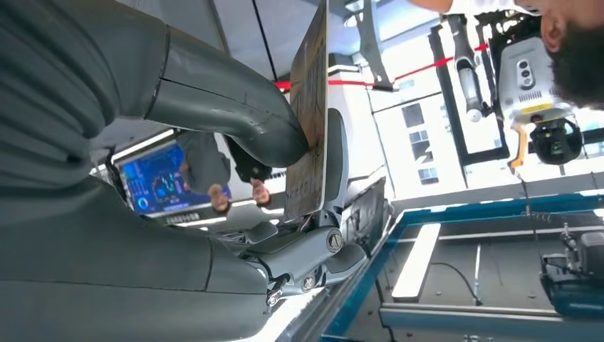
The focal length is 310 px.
- Tell me the distance between the surface at column 352, row 214 and the surface at column 346, row 105.
A) 2.5 m B) 4.6 m C) 15.7 m D) 8.5 m
- A) 2.5 m
- Between the surface at column 346, row 105 and the surface at column 352, row 214, which is at greater depth?
A) the surface at column 346, row 105 B) the surface at column 352, row 214
- A) the surface at column 346, row 105
